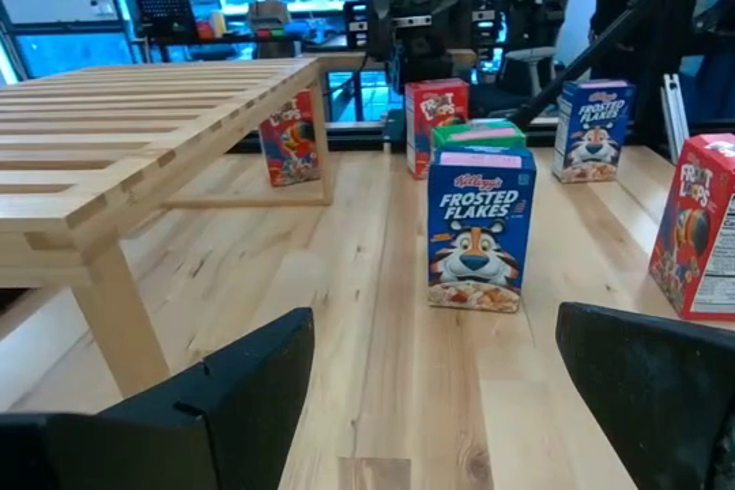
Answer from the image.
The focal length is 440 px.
If arms enter from the left and right edges of the photo and the nearer arm always does the grasp, should the right arm take the blue cereal box at (481, 176)? Yes
For a narrow frame that holds only half the photo, left or right, which half should go in so the blue cereal box at (481, 176) is included? Right
